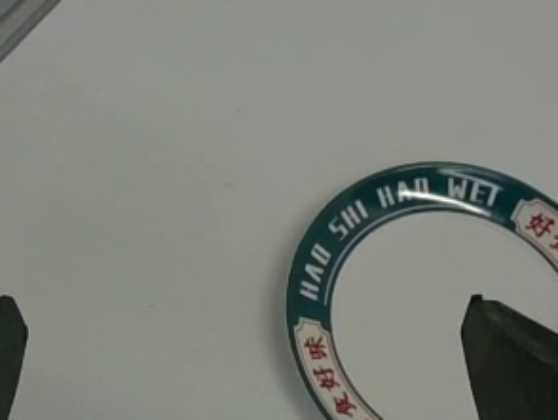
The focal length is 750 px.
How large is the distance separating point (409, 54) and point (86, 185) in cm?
22.1

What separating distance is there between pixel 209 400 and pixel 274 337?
45 millimetres

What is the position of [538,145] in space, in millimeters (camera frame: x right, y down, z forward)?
(158, -39, 454)

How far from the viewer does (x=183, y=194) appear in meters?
0.41

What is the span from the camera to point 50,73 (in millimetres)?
450

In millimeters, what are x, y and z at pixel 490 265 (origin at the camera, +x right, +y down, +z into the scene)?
(116, 30, 407)

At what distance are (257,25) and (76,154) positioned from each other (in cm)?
14.7

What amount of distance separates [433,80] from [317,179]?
109mm

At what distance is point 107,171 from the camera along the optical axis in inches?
16.47

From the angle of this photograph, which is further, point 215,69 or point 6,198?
point 215,69

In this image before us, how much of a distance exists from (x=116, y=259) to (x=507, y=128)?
24.8 centimetres

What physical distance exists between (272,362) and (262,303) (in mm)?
32

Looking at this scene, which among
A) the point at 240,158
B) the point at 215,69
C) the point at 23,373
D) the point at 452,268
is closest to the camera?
the point at 23,373

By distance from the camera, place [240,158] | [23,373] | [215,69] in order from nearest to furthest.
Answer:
[23,373]
[240,158]
[215,69]

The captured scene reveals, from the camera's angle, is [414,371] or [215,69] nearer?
[414,371]

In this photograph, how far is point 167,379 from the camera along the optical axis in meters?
0.36

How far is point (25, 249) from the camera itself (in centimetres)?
38.9

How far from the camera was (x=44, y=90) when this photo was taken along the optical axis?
444 mm

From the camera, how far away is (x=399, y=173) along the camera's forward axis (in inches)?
16.47

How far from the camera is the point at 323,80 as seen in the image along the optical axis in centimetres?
46.5

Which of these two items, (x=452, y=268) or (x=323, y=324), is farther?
(x=452, y=268)

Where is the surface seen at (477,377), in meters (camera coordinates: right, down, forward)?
(0.039, 0.033, 0.144)

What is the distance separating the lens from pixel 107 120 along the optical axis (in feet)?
1.43
